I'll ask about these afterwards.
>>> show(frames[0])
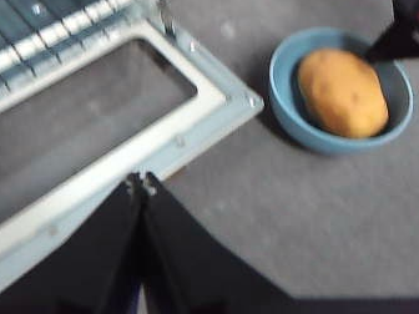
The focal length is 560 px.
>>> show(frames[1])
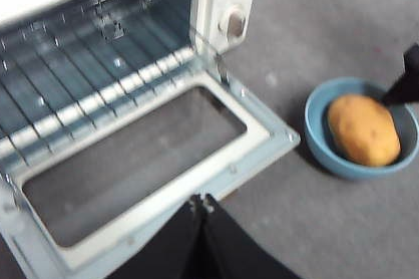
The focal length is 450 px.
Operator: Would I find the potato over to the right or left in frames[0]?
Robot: right
